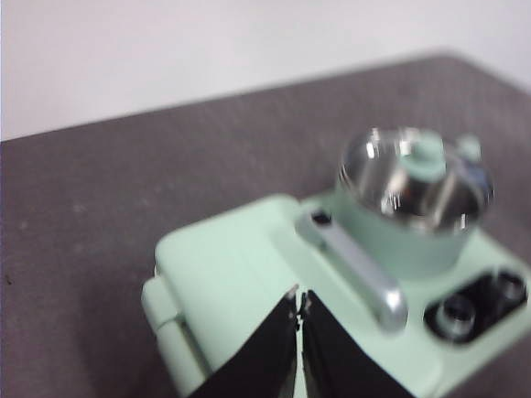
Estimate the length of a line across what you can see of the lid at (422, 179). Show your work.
True size ≈ 15.7 cm
Endpoints: (341, 168), (491, 189)
Apparent size = √((491 − 341)² + (189 − 168)²) = 151 px
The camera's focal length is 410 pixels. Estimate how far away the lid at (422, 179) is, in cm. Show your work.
Depth = focal length × true size / apparent size = 410 × 15.7 / 151 = 42.6 cm
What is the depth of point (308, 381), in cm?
10.6
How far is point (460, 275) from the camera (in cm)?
45.9
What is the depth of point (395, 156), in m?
0.486
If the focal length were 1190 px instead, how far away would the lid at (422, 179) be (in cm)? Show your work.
Depth = focal length × true size / apparent size = 1190 × 15.7 / 151 = 123.7 cm
